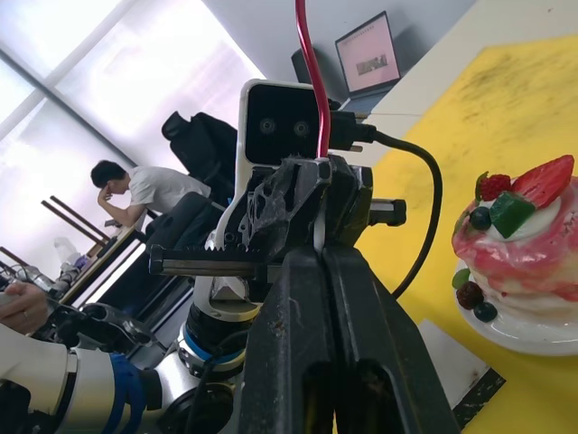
From the camera's viewpoint, the farther of point <566, 303> and point <359, 70> is point <359, 70>.
Point <320, 308> sits 6.6 cm from the camera.
Of point <358, 54> and point <471, 242>, the one nearer the lens is point <471, 242>.
The camera is separated from point <513, 412> by 20.5 cm.
The scene depth at point <286, 216> is 10.8 cm.
Between point <359, 70> and point <471, 242>, the distance is 113.5 cm.
